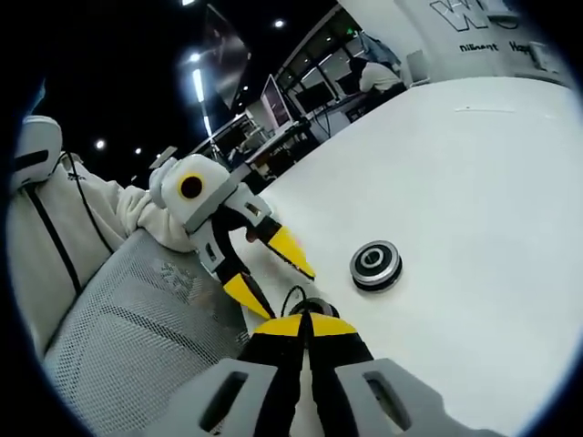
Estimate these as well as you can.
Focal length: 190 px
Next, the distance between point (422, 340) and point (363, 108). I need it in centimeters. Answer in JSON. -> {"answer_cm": 228.2}
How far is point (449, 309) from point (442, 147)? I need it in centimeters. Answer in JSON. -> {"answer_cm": 24.8}
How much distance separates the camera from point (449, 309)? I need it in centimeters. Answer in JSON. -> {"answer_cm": 9.0}
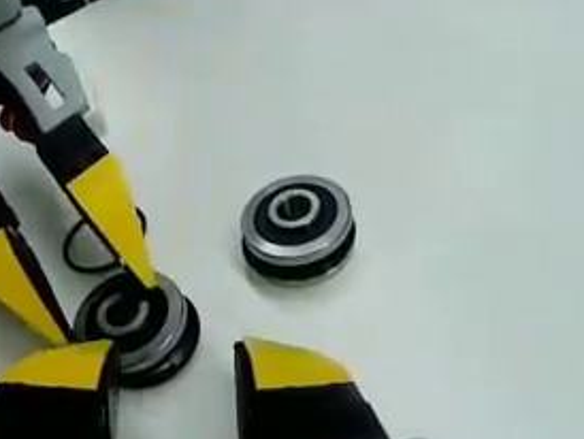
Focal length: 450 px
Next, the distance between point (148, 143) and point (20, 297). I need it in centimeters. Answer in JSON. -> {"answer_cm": 14.1}
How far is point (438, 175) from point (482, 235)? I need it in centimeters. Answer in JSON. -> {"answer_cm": 3.8}
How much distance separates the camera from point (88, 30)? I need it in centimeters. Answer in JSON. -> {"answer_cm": 44.1}
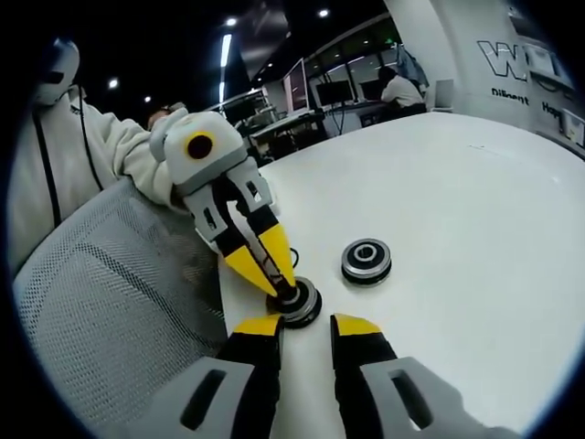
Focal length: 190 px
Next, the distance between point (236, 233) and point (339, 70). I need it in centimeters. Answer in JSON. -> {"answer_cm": 461.8}
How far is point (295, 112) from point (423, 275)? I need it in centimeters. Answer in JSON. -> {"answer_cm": 87.9}
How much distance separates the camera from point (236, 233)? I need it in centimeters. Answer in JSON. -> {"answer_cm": 15.3}
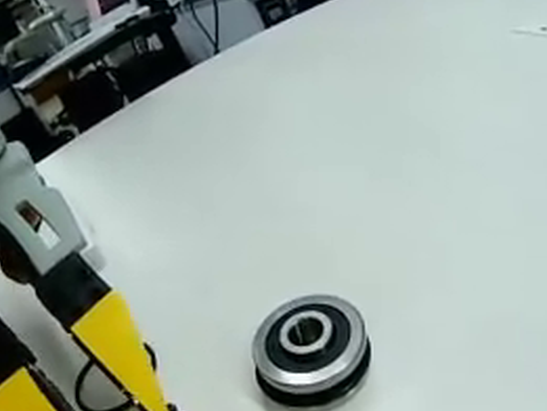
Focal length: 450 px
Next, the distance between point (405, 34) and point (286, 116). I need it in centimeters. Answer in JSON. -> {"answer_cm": 22.7}
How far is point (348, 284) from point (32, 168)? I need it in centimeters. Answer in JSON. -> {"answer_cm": 14.3}
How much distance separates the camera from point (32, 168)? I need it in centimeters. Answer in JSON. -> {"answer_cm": 16.0}
